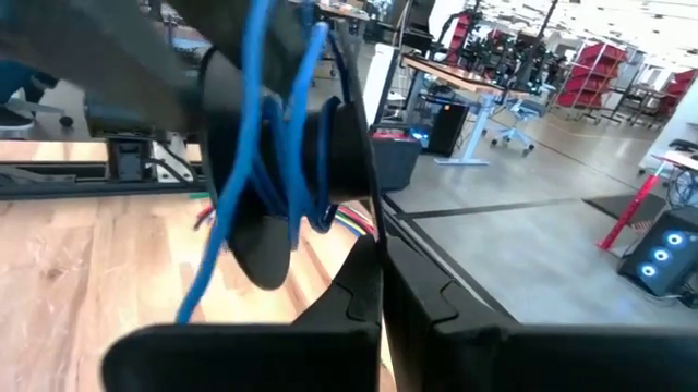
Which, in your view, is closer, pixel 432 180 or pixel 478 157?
pixel 432 180

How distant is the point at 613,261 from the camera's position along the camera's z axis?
240.6 centimetres

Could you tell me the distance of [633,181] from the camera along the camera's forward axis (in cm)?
410.8

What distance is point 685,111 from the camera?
4.459m

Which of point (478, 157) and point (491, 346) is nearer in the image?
point (491, 346)

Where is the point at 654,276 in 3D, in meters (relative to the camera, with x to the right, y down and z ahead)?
(1.877, 0.513, 2.129)

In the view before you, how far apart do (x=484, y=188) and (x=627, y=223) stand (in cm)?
111.6

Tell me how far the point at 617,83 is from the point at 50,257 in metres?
6.450

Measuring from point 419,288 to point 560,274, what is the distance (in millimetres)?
2459

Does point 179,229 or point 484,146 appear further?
point 484,146

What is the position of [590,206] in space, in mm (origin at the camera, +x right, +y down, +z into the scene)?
(2248, 128, 3233)

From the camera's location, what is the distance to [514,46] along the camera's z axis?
332.9cm

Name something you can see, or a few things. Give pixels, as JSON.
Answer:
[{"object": "cords", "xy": [274, 143]}]

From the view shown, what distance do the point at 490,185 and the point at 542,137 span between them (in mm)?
2470

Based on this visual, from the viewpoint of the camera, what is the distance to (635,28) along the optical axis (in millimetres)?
4543

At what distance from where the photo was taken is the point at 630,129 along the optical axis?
5.109m

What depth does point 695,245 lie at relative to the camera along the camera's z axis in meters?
1.983

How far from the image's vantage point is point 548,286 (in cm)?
198.0
